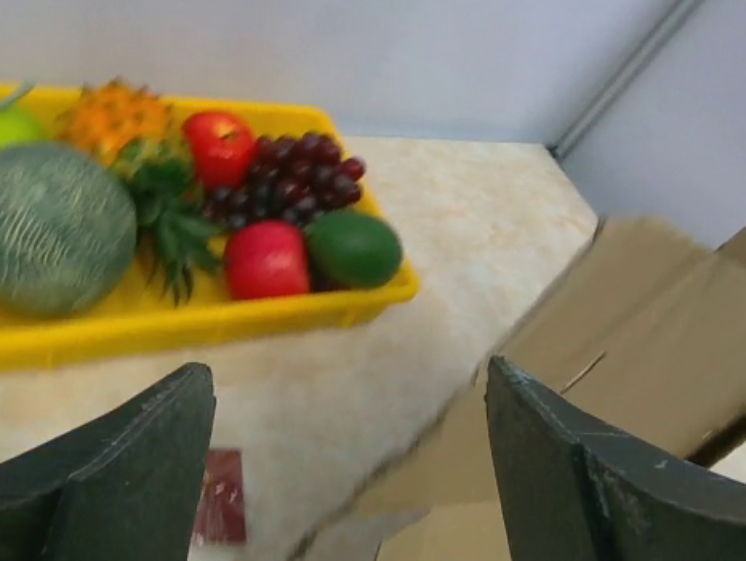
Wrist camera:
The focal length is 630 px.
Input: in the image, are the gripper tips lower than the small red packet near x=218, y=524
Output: No.
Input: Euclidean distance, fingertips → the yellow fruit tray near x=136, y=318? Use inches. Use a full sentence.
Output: The gap from the gripper tips to the yellow fruit tray near x=136, y=318 is around 12.2 in.
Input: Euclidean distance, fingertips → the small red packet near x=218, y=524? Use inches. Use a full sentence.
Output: The gap from the gripper tips to the small red packet near x=218, y=524 is around 12.6 in.
